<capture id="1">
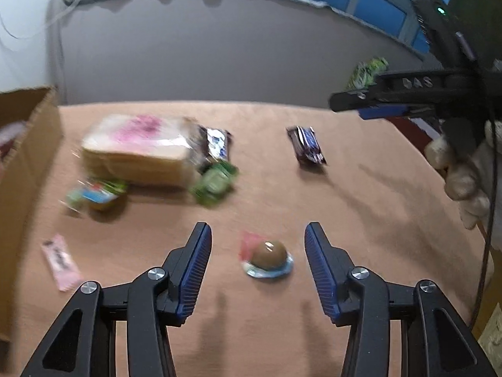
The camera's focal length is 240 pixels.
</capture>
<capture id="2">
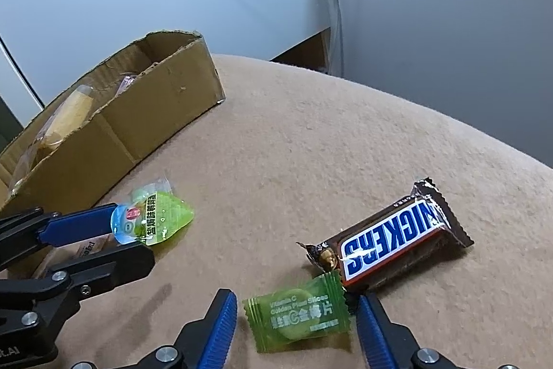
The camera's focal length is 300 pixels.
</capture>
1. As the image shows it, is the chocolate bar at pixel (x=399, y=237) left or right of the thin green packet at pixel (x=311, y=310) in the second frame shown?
Right
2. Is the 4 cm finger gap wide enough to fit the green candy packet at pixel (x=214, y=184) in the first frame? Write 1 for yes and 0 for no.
1
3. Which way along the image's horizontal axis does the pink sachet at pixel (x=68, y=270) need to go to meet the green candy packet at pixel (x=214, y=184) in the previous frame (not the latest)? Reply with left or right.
Right
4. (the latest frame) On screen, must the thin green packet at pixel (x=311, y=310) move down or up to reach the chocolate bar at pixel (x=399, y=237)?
Up
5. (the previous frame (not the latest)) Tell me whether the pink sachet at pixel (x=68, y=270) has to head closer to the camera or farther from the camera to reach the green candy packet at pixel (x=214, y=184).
Farther
